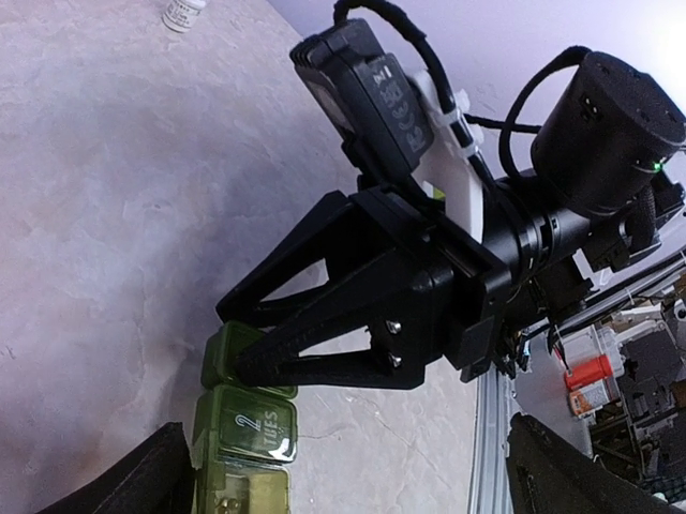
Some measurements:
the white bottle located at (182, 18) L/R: Left.
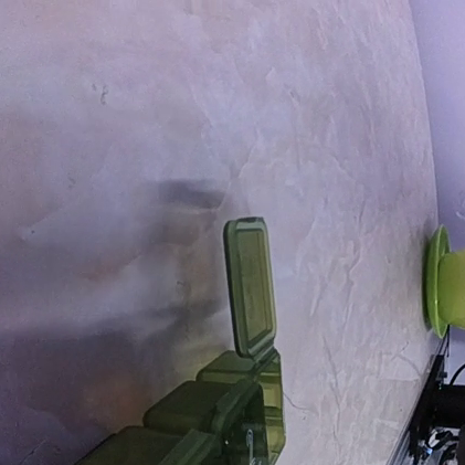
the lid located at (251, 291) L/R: Left.
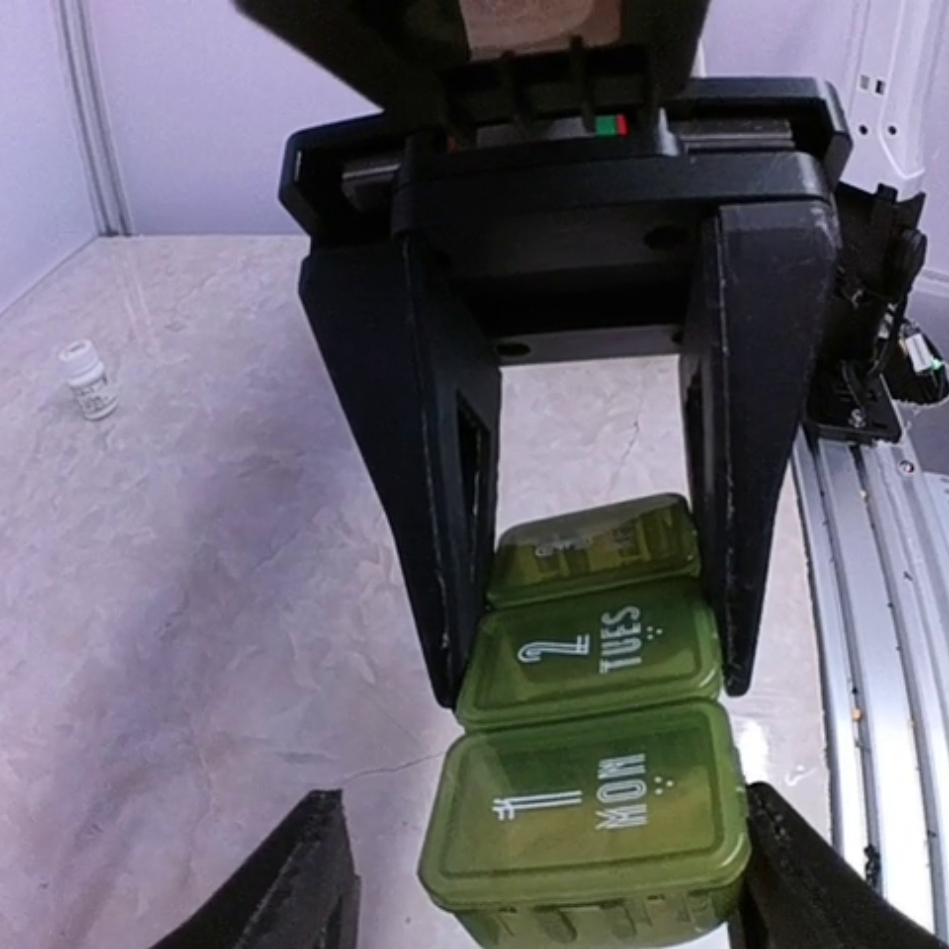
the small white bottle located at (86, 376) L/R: Left.
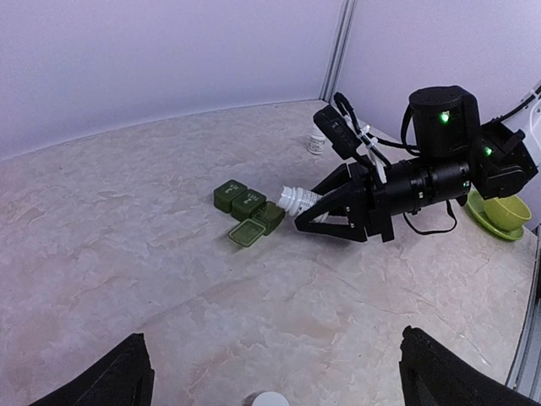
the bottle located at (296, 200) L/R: Right.
